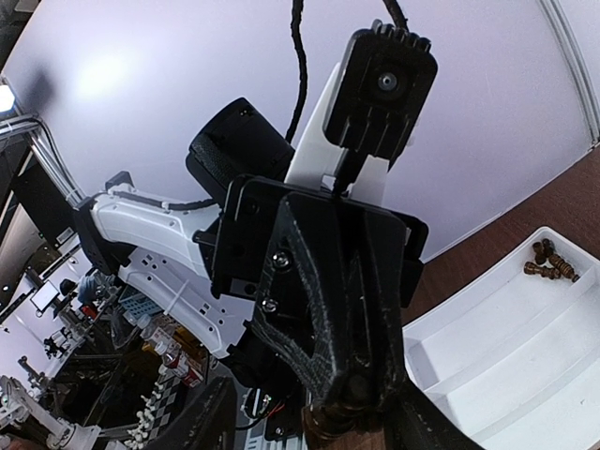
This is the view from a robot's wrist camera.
Relative to the end effector, the smooth white plastic tray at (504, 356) falls on the right.
The smooth white plastic tray lies ahead of the gripper tips, along the gripper axis, by 15.1 cm.
